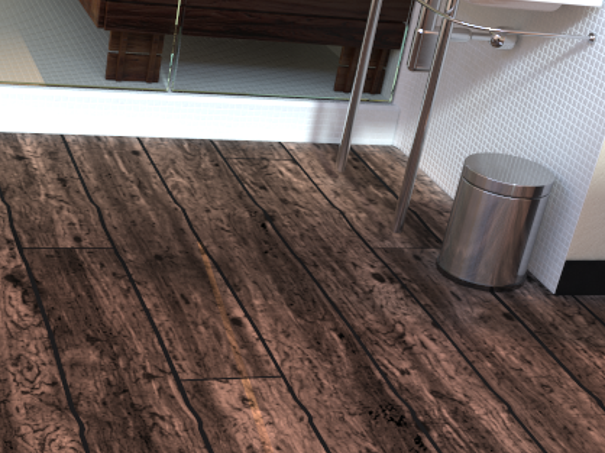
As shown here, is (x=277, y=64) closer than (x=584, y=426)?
No

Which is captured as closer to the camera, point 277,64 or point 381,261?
point 381,261

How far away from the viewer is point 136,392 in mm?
2370

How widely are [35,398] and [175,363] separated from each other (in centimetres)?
30

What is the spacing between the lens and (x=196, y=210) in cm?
322

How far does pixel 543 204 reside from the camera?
2976 mm

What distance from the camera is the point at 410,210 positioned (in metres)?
3.44

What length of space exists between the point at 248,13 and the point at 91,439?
1707mm

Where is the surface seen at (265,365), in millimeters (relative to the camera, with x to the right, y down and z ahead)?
(-73, 276, 2539)

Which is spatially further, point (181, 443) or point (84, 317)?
point (84, 317)

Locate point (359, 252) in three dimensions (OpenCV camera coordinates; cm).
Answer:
(14, 6, 313)

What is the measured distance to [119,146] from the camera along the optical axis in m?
3.55

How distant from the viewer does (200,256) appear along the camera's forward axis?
117 inches

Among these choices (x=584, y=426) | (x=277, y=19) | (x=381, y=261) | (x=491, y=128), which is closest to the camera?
(x=584, y=426)

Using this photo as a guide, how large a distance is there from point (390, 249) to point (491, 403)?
0.72m

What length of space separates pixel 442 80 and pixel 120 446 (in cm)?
180

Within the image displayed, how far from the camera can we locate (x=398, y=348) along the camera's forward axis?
270 centimetres

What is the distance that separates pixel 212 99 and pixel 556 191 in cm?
109

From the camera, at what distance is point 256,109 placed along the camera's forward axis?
372 centimetres

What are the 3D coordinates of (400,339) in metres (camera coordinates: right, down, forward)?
(0.21, 0.24, 2.73)

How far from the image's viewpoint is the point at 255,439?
2287 millimetres

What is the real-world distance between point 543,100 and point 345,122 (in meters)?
0.58

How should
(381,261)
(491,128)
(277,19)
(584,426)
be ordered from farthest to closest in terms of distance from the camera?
(277,19), (491,128), (381,261), (584,426)
